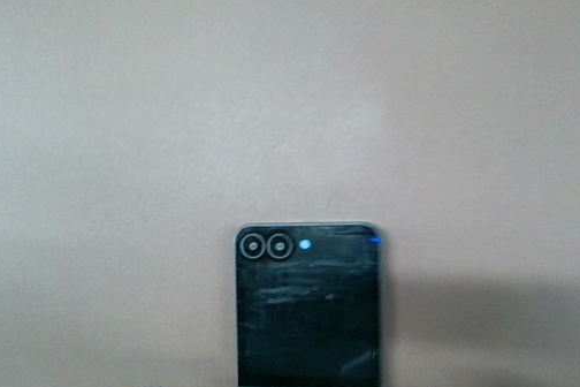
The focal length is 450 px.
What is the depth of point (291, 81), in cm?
22.3
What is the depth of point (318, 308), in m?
0.219
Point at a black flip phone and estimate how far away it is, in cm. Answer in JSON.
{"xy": [306, 275], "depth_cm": 21.9}
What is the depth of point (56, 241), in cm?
24.3
